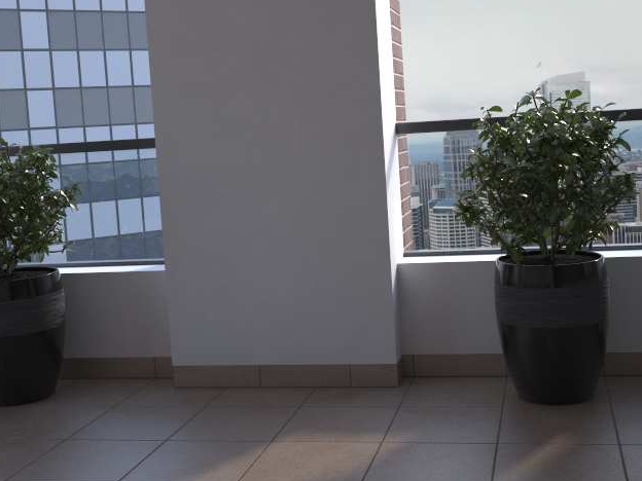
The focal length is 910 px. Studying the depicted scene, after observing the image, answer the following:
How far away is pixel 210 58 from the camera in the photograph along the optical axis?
3.85 meters

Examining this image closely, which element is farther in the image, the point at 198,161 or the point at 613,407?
the point at 198,161

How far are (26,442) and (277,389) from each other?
1022 millimetres

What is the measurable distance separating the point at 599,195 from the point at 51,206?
2310 millimetres

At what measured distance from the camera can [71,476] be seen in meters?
3.12

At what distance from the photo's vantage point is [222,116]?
3.87 metres

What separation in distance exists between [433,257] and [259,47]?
118 cm

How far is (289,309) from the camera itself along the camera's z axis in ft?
12.9

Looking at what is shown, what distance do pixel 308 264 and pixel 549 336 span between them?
1067 millimetres

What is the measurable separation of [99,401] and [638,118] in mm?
2583

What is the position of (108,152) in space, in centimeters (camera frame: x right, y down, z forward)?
(-101, -42, 440)

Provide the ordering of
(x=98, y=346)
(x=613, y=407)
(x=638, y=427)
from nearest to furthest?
(x=638, y=427), (x=613, y=407), (x=98, y=346)

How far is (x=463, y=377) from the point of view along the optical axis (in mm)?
3917

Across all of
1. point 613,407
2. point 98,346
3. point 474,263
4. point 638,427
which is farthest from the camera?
point 98,346

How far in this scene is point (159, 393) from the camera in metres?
4.03

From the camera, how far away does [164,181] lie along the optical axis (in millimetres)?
3978

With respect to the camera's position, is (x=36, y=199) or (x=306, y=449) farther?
(x=36, y=199)

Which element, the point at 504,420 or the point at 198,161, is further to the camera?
the point at 198,161

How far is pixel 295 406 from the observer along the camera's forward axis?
370 cm

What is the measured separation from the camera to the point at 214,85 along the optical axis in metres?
3.86

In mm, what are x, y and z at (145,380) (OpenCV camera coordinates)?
(-797, 638, 4254)

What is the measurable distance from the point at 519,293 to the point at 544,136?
2.03 feet

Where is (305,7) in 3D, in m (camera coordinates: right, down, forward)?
(-0.07, -0.96, 3.73)
